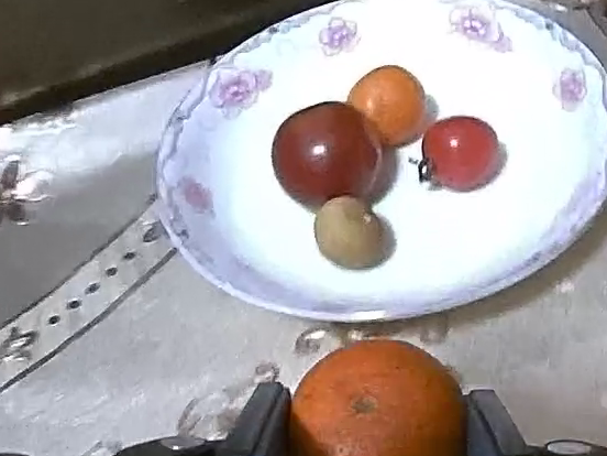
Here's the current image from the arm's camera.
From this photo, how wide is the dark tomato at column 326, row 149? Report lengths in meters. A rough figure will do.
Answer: 0.04 m
